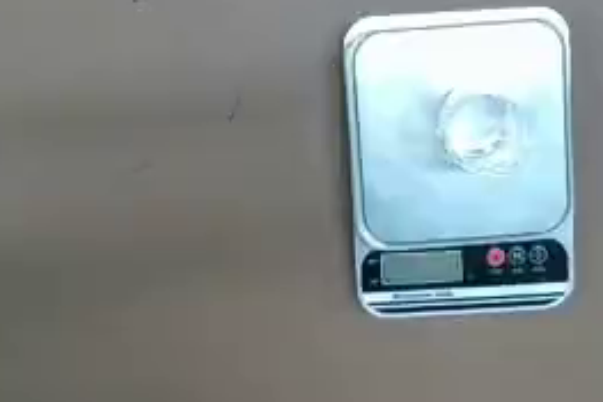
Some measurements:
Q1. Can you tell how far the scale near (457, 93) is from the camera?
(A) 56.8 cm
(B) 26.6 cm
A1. (A) 56.8 cm

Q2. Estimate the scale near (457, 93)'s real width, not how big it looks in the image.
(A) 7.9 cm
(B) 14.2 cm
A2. (B) 14.2 cm

